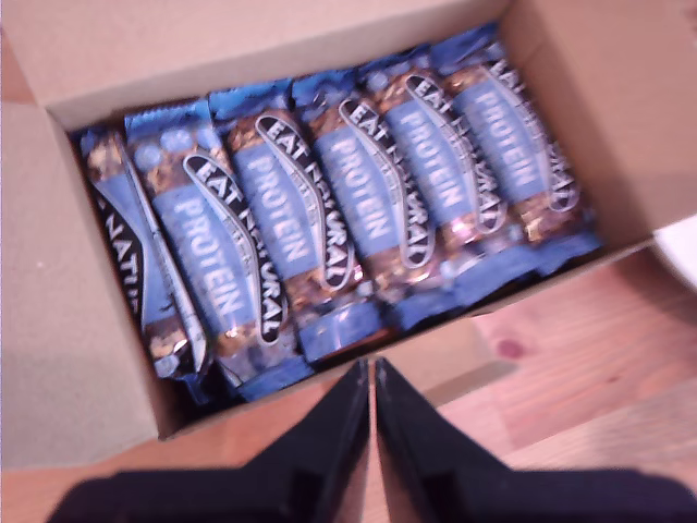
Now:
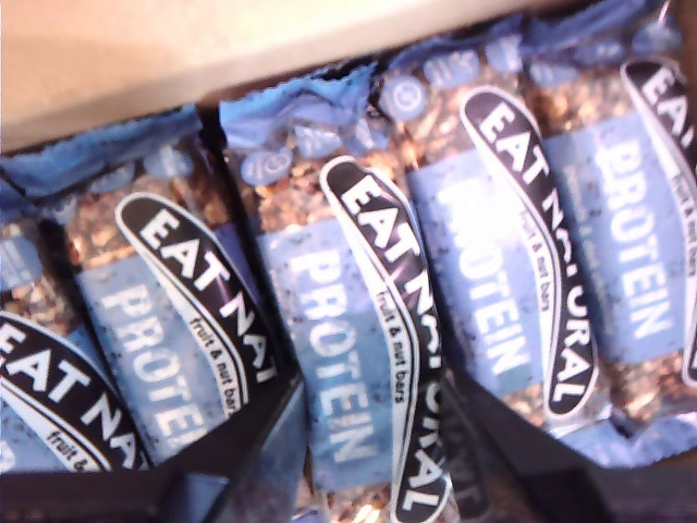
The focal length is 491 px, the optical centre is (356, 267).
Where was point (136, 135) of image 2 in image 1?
[265, 92]
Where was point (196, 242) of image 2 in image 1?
[291, 138]
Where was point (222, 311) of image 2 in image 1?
[303, 171]
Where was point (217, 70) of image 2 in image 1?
[311, 42]
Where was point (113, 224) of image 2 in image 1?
[253, 130]
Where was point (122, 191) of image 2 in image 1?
[257, 116]
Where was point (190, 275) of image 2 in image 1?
[288, 153]
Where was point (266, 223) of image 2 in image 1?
[323, 131]
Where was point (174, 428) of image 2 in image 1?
[279, 232]
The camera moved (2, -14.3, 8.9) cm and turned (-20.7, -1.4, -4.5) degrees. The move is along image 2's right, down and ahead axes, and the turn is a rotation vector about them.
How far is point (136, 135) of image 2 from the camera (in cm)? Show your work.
In image 1: (265, 92)
Lens distortion: small
With the camera's turn undone = (265, 92) rotated by (20.7, 1.4, 4.5) degrees = (283, -157)
Shift in y = -157 - 135 = -292 px
Pixels from centre = -157 - 267 = -424 px
Depth = (focal length × move down - pixels from centre × move ahead) / shift = (491 × (-14.3) - (-424) × 8.9) / (-292) = (-7021.3 - (-3773.6)) / (-292) = -3247.7 / (-292) = 11.1 cm
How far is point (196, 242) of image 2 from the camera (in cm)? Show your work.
In image 1: (291, 138)
Lens distortion: small
With the camera's turn undone = (291, 138) rotated by (20.7, 1.4, 4.5) degrees = (312, -87)
Shift in y = -87 - 242 = -329 px
Pixels from centre = -87 - 267 = -354 px
Depth = (focal length × move down - pixels from centre × move ahead) / shift = (491 × (-14.3) - (-354) × 8.9) / (-329) = (-7021.3 - (-3150.6)) / (-329) = -3870.7 / (-329) = 11.8 cm
